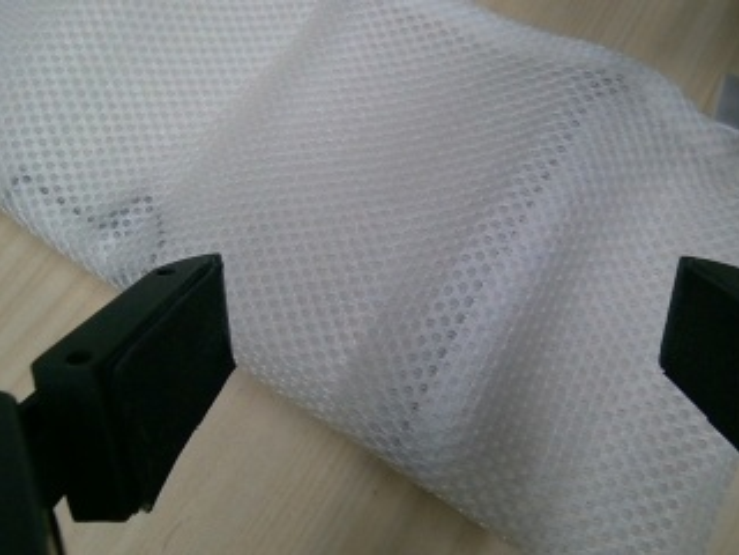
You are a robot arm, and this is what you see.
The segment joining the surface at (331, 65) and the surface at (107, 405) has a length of 15.8 centimetres.
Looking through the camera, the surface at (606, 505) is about 13.6 centimetres away.
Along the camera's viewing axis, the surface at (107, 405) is 6.6 centimetres out.
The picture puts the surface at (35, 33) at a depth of 20.0 centimetres.
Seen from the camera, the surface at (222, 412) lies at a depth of 16.3 centimetres.
